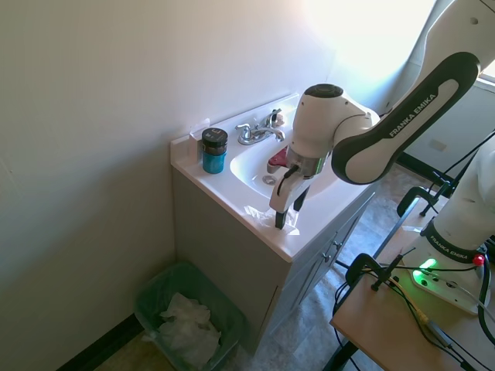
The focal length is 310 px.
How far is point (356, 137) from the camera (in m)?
0.523
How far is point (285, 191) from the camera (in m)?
0.631
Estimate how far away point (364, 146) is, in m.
0.506
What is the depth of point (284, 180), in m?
0.620
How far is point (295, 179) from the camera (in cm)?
64.4
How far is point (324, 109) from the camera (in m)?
0.559
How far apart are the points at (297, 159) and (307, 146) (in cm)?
3.7
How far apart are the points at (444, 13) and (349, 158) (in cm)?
25.6
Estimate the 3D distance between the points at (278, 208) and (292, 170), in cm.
8.6
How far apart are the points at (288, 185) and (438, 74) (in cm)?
31.2
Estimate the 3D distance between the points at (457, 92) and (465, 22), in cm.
9.7
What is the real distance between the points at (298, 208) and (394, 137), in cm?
36.6
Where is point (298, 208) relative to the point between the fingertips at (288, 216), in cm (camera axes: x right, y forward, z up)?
2.9, 1.9, 2.1
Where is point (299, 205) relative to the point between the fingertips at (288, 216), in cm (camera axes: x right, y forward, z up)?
3.2, 1.2, 2.7
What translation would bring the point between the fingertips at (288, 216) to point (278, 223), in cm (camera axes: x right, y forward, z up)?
-2.8, -4.2, -1.3
